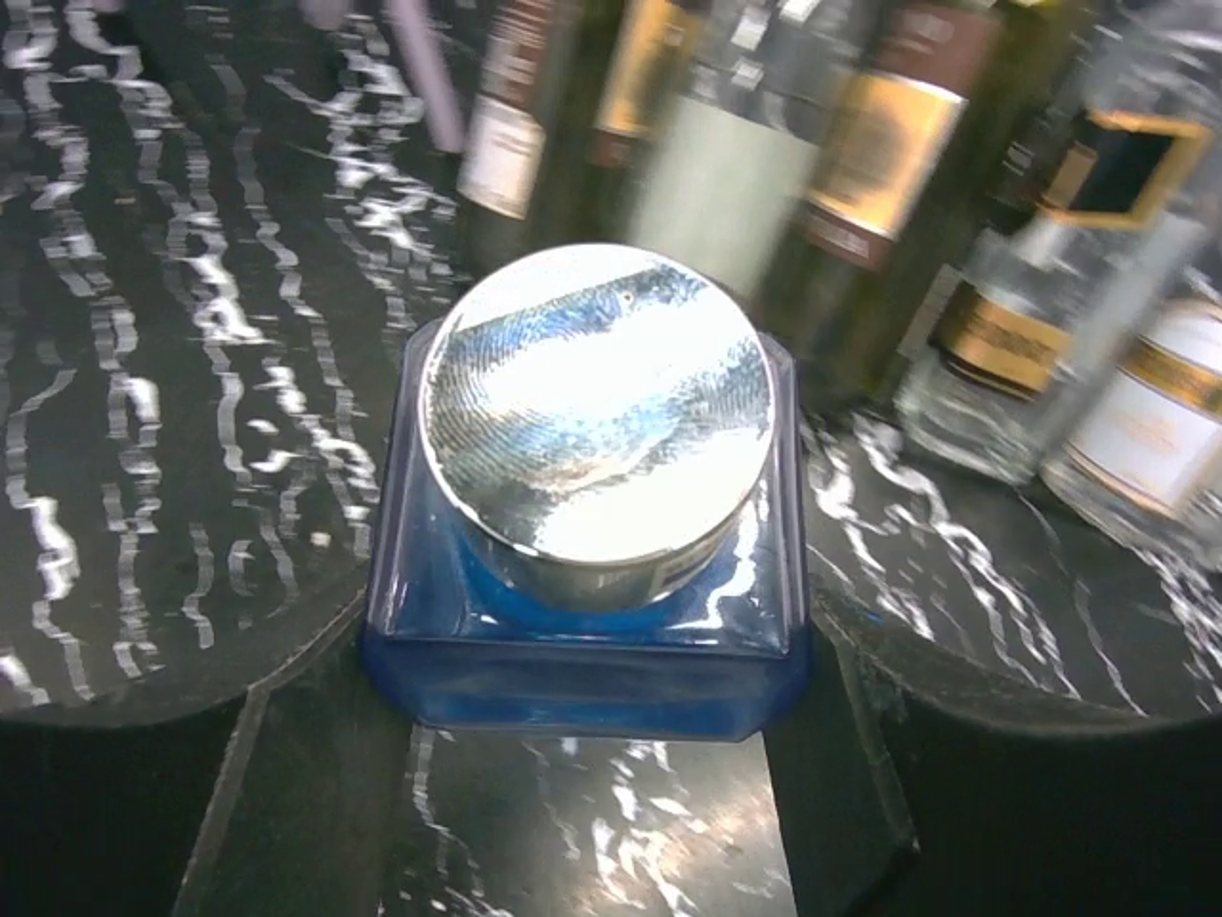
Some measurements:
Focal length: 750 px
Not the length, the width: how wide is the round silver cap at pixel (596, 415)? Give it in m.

approximately 0.040 m

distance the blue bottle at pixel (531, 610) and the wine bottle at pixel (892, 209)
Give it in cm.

approximately 28.8 cm

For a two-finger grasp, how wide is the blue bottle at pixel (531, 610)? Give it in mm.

approximately 60 mm

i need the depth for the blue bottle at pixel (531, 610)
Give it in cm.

approximately 9.6 cm

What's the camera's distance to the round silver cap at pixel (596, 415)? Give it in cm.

approximately 8.4 cm

